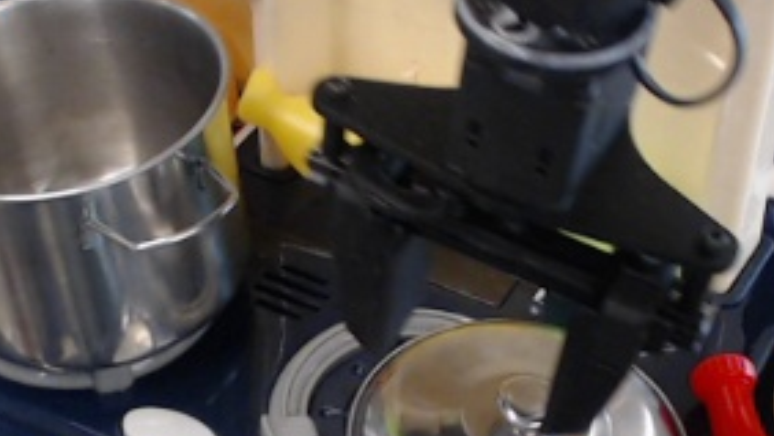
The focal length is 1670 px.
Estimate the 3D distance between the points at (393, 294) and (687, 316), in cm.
8.2
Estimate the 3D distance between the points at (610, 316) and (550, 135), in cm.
4.5
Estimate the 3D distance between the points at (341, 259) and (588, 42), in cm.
9.5
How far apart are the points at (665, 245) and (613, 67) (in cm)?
4.6
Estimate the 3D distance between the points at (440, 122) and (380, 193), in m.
0.022
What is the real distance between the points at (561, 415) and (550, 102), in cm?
8.8
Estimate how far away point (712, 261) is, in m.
0.355
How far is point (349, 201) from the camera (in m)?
0.382
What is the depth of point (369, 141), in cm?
38.6
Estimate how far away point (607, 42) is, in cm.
32.7
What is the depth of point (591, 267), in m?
0.376
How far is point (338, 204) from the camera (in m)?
0.384
